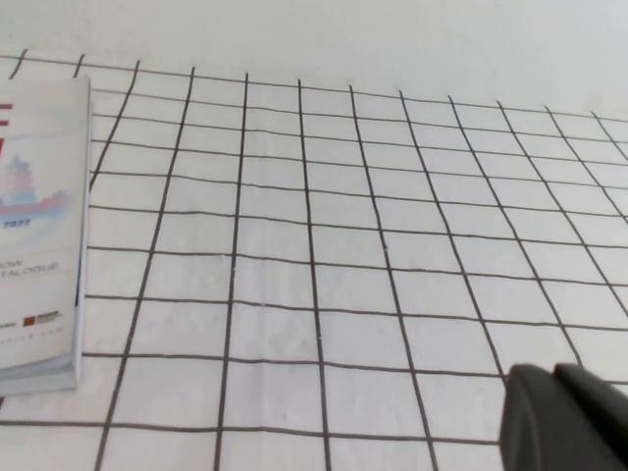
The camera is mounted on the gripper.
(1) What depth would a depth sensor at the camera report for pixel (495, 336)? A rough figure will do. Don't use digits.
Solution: Thirty-five centimetres
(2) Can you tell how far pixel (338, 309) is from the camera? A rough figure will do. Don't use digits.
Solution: Thirty-five centimetres
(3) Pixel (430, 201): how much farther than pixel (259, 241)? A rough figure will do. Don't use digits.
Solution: Six centimetres
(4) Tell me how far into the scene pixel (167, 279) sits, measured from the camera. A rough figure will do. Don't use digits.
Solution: Thirty-five centimetres
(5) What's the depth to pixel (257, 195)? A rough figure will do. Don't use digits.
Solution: Forty-three centimetres
